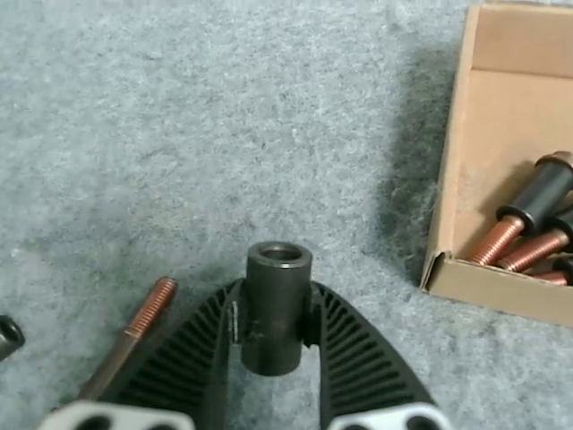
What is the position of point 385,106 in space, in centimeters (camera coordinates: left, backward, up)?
(-5.0, -22.9, 6.1)

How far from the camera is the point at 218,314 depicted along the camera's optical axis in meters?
0.111

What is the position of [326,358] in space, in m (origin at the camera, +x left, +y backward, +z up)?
(-0.007, -0.094, -0.033)

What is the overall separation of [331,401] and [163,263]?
0.424 feet

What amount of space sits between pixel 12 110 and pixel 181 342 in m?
0.244

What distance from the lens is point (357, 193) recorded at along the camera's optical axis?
19.9 cm

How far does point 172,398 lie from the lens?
0.260 feet

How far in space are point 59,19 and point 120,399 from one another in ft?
1.101

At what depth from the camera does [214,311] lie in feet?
0.370

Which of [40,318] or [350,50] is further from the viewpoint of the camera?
[350,50]

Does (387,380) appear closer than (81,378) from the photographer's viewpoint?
Yes

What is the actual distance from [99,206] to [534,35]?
24.1 centimetres

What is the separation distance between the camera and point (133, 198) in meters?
0.211

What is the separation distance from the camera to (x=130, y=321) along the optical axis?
170 millimetres

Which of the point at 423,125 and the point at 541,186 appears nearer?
the point at 541,186

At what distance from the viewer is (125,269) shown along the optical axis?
189 millimetres

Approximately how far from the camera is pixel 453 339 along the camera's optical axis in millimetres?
157

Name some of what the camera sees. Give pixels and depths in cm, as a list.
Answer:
- black sleeve [278, 301]: 11.9 cm
- cardboard box [510, 116]: 21.3 cm
